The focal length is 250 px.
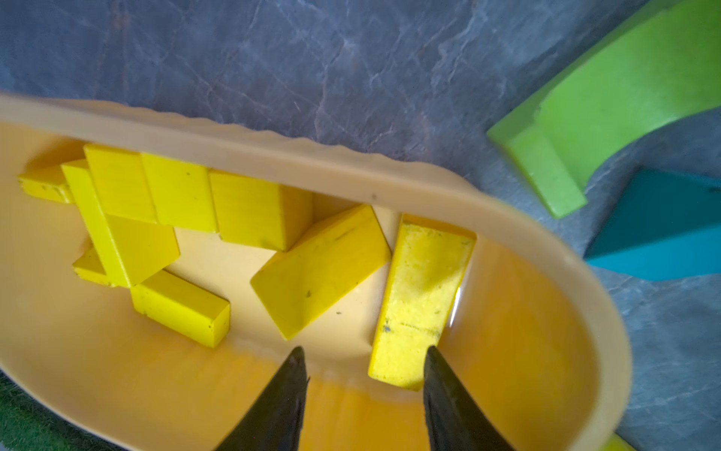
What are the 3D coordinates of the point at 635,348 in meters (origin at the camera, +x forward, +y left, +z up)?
(0.119, -0.129, -0.057)

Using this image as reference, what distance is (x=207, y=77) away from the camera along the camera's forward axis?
11.3cm

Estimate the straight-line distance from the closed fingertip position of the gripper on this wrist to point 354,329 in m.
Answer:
0.06

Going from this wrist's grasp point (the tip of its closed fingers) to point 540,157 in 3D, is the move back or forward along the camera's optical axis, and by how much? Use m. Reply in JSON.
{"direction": "back", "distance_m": 0.022}

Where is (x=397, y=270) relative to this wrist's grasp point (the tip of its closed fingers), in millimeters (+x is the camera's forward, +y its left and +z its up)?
(12, -14, 31)

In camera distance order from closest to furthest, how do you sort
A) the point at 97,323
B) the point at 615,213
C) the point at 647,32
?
the point at 647,32, the point at 615,213, the point at 97,323

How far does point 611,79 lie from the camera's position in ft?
0.24

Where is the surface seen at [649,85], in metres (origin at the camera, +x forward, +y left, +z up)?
(0.073, -0.083, 0.036)

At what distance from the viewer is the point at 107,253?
0.404 feet

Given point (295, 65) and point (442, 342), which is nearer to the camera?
point (295, 65)

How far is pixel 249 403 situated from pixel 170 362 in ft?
0.18

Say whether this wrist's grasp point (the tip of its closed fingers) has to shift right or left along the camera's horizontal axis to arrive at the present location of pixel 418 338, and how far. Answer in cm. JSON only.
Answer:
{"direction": "right", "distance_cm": 2.6}

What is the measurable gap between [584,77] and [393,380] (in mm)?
142

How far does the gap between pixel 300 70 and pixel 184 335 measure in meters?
0.17

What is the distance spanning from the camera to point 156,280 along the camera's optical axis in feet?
0.51

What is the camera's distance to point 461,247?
0.10 meters

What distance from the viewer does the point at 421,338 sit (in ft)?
0.39

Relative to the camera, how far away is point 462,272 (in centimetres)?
10.2

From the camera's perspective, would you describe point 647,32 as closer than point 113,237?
Yes

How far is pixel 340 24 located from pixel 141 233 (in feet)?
0.44

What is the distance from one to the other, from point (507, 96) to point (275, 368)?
0.621 feet

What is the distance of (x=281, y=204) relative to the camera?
9.0 cm

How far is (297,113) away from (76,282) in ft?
0.52

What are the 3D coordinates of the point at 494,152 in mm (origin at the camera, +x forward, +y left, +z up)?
(100, -52, 25)

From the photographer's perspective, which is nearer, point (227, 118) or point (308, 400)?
point (227, 118)

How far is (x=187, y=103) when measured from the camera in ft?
0.39

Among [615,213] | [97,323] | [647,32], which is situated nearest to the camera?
[647,32]
